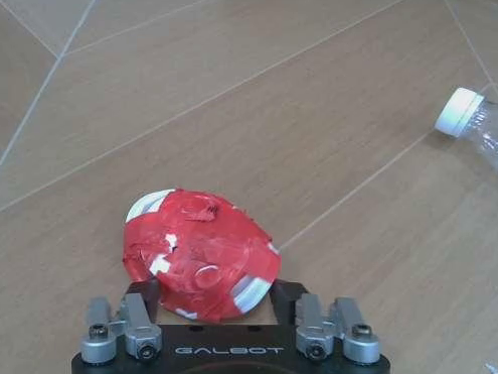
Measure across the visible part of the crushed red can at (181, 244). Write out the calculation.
Actual size ≈ 8.4 cm
Edges: (129, 210), (262, 298)
Size in pixels = sqrt((262 - 129)^2 + (298 - 210)^2) = 159 px
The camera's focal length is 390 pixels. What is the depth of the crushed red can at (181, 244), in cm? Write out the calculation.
Distance = focal length * actual size / size in pixels = 390 * 8.4 / 159 = 20.6 cm
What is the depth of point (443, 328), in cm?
21.8
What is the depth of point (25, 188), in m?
0.282
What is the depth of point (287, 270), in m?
0.241
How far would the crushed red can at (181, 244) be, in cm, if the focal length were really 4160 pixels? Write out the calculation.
Distance = focal length * actual size / size in pixels = 4160 * 8.4 / 159 = 219.8 cm
